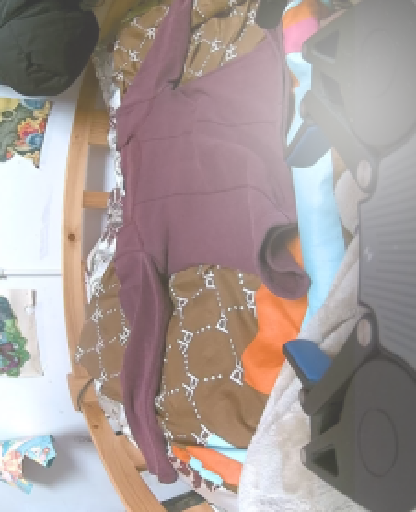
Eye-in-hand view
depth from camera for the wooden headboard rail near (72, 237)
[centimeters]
65.3 centimetres.

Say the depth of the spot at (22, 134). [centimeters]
61.1 centimetres.

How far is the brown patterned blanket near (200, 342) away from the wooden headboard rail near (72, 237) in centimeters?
48.8 centimetres.

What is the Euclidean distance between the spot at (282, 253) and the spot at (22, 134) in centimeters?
81.6 centimetres.

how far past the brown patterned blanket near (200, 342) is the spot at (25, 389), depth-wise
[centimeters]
23.7 centimetres.

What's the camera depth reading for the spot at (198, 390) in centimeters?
30.5 centimetres.

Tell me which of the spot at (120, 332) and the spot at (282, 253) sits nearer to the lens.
The spot at (282, 253).

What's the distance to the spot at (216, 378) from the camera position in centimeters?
30.6 centimetres.

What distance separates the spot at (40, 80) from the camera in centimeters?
41.6 centimetres.

